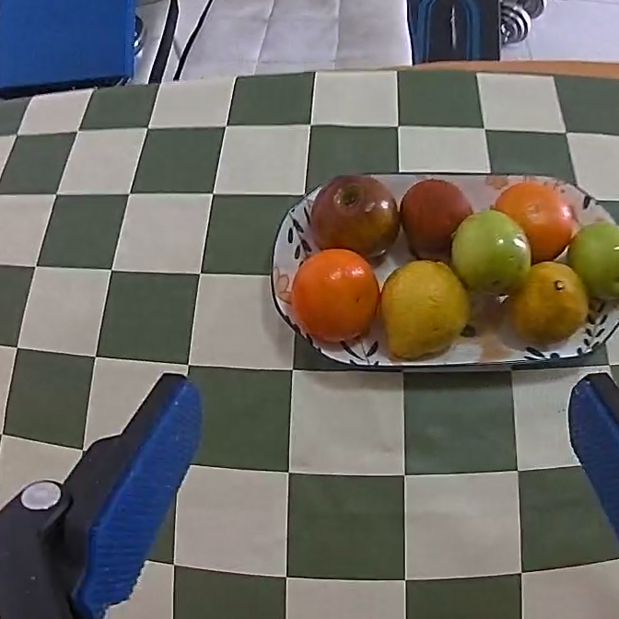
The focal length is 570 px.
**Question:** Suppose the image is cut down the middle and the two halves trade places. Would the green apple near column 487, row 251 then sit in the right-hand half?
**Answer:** no

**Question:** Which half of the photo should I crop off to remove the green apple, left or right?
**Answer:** right

